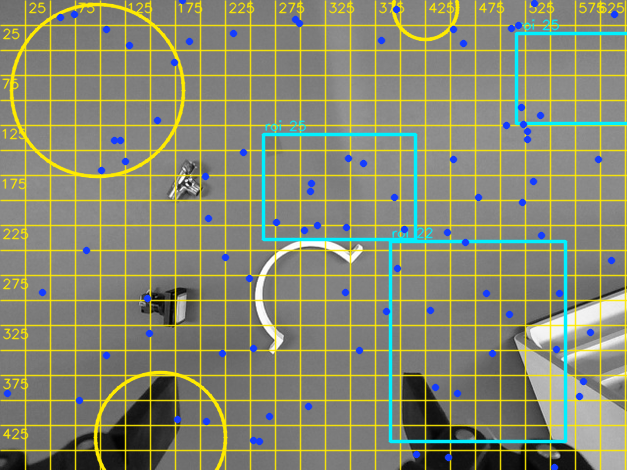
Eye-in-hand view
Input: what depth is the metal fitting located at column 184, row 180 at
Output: 52.9 centimeters
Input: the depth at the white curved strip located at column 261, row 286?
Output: 54.3 centimeters
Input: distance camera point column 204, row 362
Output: 56.3 centimeters
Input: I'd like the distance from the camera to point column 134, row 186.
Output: 54.1 centimeters
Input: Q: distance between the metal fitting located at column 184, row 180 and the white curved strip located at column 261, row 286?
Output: 18.5 centimeters
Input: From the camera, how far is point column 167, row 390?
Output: 13.8 centimeters
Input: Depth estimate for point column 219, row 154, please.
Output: 53.8 centimeters
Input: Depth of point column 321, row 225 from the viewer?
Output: 54.7 centimeters
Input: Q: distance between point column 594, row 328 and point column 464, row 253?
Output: 21.3 centimeters
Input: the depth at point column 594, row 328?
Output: 54.3 centimeters
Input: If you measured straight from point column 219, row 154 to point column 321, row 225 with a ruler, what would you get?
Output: 17.6 centimeters
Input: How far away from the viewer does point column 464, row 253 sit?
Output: 55.2 centimeters
